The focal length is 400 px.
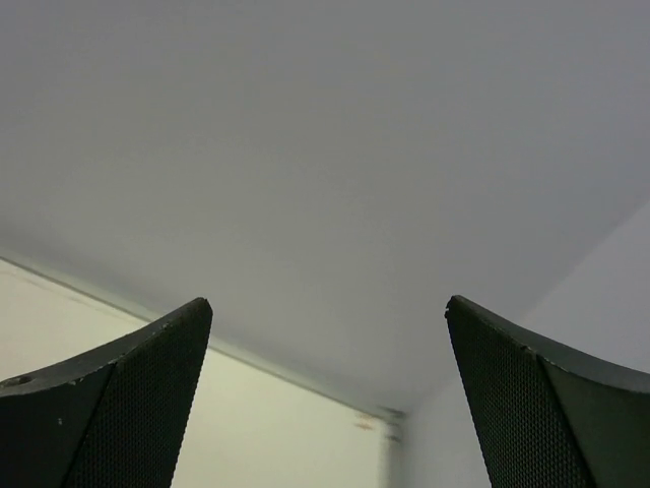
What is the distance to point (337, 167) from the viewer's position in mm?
526

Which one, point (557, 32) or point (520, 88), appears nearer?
point (557, 32)

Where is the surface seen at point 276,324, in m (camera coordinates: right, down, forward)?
(-0.101, 0.134, 0.720)

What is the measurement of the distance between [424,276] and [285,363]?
325 millimetres

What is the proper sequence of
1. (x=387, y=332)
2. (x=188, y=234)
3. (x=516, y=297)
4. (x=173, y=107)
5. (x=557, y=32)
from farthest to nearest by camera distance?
(x=387, y=332) > (x=188, y=234) > (x=516, y=297) > (x=173, y=107) > (x=557, y=32)

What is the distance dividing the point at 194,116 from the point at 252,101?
86mm

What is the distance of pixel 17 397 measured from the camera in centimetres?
6.0

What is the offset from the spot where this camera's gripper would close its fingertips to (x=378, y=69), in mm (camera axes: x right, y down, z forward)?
(52, -222, 300)

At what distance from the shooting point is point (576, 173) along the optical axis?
0.48 metres

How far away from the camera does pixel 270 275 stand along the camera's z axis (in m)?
0.65

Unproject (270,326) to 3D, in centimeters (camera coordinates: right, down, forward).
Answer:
(-11.3, 13.9, 72.6)

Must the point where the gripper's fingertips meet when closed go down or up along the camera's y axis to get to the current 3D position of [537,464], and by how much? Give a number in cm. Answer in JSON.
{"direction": "down", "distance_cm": 2.9}

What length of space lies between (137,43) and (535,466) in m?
0.57

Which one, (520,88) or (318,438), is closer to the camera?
(520,88)

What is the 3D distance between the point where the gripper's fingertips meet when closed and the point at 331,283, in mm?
494

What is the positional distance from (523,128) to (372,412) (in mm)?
554

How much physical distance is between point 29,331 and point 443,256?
646 mm

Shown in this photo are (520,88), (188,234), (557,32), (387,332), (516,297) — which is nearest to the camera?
(557,32)

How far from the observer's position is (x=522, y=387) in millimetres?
93

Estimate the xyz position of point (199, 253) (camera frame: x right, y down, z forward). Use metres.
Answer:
(-0.219, 0.005, 0.655)

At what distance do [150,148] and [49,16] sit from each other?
18.4 centimetres

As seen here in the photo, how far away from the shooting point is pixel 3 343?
592 mm

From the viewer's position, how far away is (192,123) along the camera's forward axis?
52.7 cm

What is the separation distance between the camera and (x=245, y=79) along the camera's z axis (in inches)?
18.93

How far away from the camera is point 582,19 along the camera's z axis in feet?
1.29

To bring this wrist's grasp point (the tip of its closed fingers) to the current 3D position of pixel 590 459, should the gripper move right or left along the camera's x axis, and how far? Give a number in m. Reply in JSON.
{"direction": "right", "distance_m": 0.047}

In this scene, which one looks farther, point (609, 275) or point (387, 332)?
point (387, 332)
